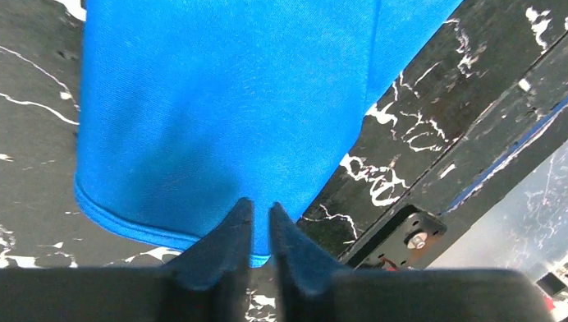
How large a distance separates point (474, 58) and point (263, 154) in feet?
0.47

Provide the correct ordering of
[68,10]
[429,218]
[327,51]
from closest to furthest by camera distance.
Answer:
[68,10] → [327,51] → [429,218]

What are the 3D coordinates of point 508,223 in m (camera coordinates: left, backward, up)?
(-0.241, -0.392, -0.068)

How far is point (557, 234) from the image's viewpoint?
1.608ft

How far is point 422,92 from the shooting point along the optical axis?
0.21 m

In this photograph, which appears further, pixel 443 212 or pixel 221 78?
pixel 443 212

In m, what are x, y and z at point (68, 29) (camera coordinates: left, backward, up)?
(0.075, -0.118, 0.046)

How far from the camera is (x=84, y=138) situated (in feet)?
0.41

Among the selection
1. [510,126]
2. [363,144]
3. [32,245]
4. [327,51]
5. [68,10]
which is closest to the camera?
[68,10]

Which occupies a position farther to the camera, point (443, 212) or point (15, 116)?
point (443, 212)

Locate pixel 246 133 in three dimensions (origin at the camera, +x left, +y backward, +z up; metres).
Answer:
(0.016, -0.150, 0.012)

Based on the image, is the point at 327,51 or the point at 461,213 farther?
the point at 461,213

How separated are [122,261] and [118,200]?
0.07 m

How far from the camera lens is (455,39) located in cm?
19.6

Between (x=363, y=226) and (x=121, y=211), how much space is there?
0.19m

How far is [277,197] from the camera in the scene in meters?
0.18

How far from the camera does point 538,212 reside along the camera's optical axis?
1.342ft

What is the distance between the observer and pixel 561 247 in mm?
539

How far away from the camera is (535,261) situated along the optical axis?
0.53m

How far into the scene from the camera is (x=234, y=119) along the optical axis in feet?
0.47

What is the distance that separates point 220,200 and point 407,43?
0.367 ft

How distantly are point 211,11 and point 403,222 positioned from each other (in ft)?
0.78

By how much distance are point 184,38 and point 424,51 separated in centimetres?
13.2
